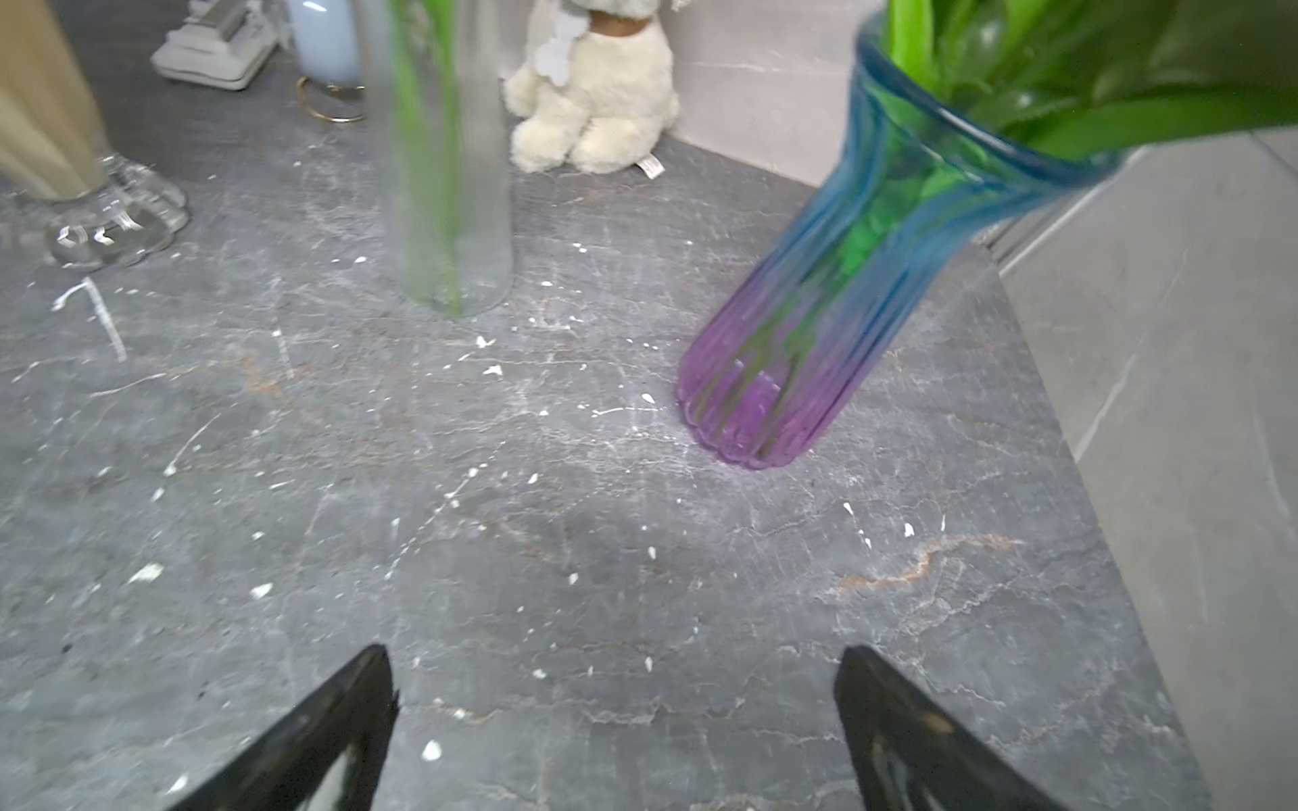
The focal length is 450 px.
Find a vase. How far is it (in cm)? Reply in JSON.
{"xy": [926, 178], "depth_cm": 15.8}
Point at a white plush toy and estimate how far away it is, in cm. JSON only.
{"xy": [592, 94], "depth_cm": 38.5}
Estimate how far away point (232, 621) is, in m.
0.217
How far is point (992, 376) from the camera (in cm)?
43.0
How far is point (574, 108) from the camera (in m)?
0.393
